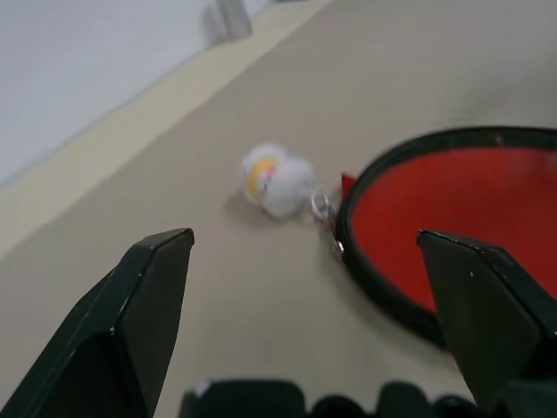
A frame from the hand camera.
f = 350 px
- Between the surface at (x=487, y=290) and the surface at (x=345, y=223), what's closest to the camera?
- the surface at (x=487, y=290)
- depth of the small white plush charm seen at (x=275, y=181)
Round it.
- 25 centimeters
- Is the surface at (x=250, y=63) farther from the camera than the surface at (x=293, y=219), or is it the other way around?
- the surface at (x=250, y=63)
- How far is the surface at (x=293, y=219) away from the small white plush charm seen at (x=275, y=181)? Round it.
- 3 centimeters
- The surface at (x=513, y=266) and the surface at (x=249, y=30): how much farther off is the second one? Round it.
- 61 centimeters
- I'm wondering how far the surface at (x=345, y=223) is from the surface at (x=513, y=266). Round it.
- 17 centimeters
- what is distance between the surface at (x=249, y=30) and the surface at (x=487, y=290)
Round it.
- 72 centimeters
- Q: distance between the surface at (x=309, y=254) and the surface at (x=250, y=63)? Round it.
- 40 centimeters
